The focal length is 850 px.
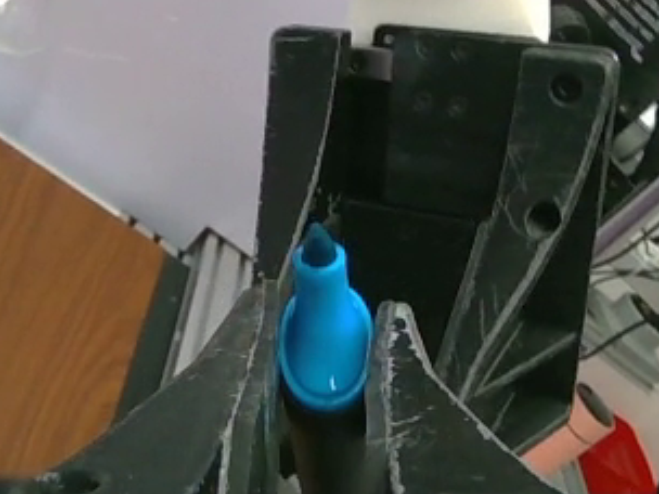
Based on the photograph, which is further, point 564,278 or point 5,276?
point 5,276

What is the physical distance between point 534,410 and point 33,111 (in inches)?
27.69

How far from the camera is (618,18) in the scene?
269mm

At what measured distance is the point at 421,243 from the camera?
23.7 centimetres

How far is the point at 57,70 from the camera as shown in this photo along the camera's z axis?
0.798 metres

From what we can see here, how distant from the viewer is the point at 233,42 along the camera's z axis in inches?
30.59

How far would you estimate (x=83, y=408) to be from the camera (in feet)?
2.075

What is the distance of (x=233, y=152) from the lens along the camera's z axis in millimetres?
841

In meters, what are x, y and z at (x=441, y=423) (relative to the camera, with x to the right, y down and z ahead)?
(0.012, 0.018, 0.090)

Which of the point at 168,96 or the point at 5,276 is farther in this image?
the point at 168,96

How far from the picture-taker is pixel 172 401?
97 millimetres

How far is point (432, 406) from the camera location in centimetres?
9.5

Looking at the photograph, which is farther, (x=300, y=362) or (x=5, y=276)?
(x=5, y=276)

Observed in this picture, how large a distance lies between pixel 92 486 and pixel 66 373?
1.967 ft

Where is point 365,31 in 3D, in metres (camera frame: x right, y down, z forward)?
(0.011, -0.063, 0.244)

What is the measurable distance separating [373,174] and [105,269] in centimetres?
54.9

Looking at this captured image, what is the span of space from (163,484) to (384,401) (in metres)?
0.030

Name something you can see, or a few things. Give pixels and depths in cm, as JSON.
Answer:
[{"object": "black marker", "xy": [326, 458], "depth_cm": 14.6}]
